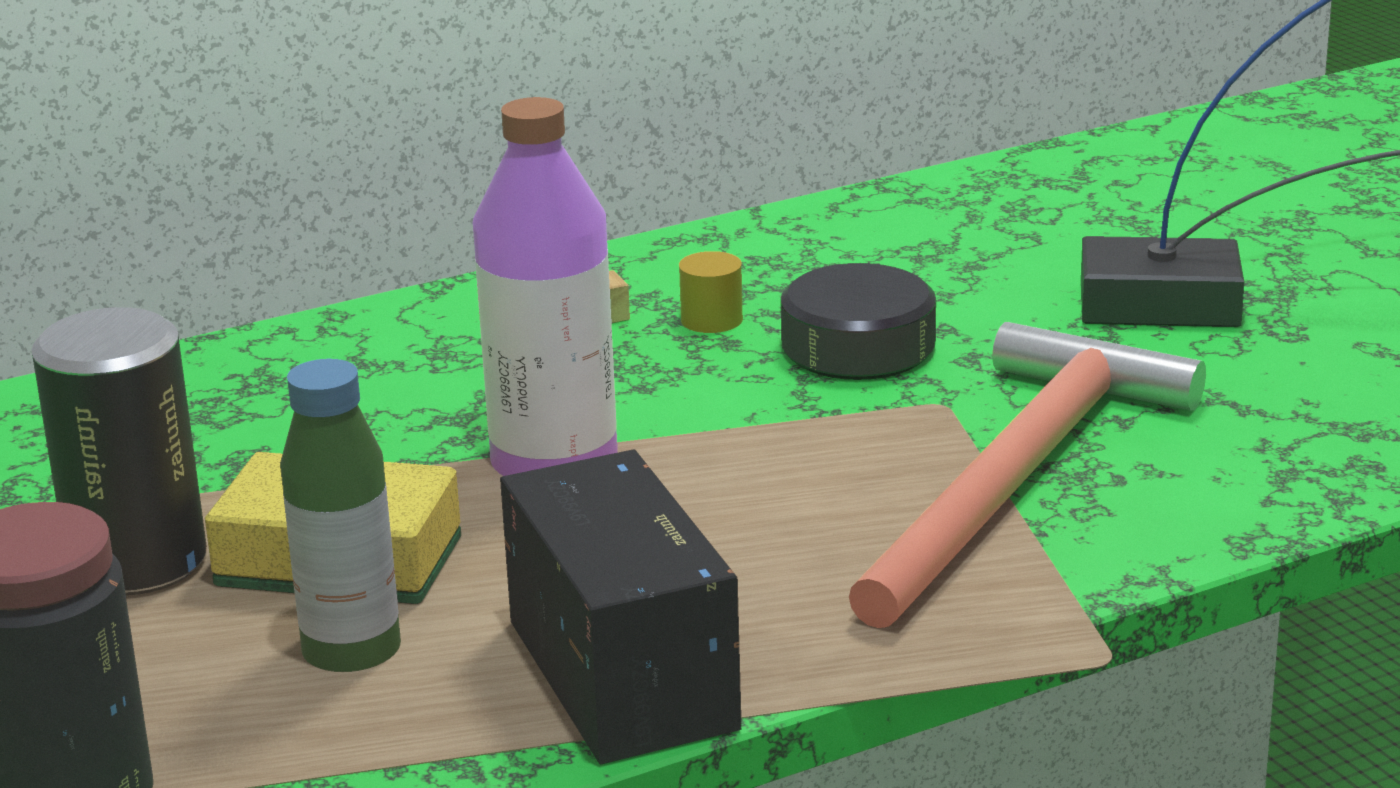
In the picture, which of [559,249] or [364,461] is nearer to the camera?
[364,461]

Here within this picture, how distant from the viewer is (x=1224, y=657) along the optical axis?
2.243 meters

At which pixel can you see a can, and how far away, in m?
(124,438), 1.162 m

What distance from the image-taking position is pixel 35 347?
45.94 inches

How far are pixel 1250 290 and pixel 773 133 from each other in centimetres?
44.4

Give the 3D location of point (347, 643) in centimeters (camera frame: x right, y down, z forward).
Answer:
(-15.5, 11.0, 113.0)

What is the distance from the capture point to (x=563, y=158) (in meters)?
1.235

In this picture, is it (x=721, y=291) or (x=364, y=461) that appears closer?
(x=364, y=461)

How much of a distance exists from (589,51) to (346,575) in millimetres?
676

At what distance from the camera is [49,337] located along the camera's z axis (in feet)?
3.842

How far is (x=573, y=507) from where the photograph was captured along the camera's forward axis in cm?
110.8

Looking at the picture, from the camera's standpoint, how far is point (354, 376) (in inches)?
43.01

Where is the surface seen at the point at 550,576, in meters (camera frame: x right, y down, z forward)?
(-0.063, 0.077, 1.084)

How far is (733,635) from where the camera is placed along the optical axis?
3.491 feet

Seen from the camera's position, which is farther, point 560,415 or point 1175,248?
point 1175,248

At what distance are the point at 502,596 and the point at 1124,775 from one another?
117.3 cm

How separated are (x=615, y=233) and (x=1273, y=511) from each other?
0.654 meters

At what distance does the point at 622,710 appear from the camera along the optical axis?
1059 millimetres
